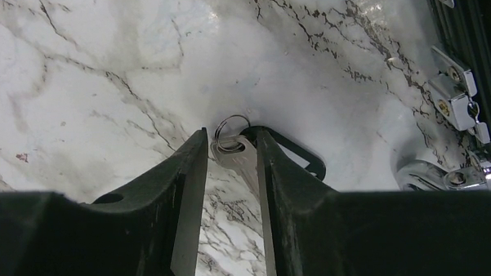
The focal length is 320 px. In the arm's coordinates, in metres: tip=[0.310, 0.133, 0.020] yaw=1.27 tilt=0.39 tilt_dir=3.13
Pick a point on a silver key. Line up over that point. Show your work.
Silver key: at (241, 161)
Where the gripper would land: (233, 127)
Offset right in the picture ≈ 0.004 m
Offset up in the picture ≈ -0.020 m
Picture right, in the arm's axes = (cos(yaw), sin(yaw)) = (cos(1.27), sin(1.27)) = (0.296, 0.955)
Picture up, in the arm's axes = (-sin(yaw), cos(yaw)) = (-0.955, 0.296)
Move = offset right × picture right + offset up × picture up = 0.004 × (0.296, 0.955) + (-0.020) × (-0.955, 0.296) = (0.020, -0.002) m
New position = tip + move = (0.310, 0.133) + (0.020, -0.002) = (0.330, 0.131) m
Distance to move = √(0.020² + (-0.002)²) = 0.02010 m
Lined up before the move (within 0.02 m)? 0.02010 ≥ 0.02, so no
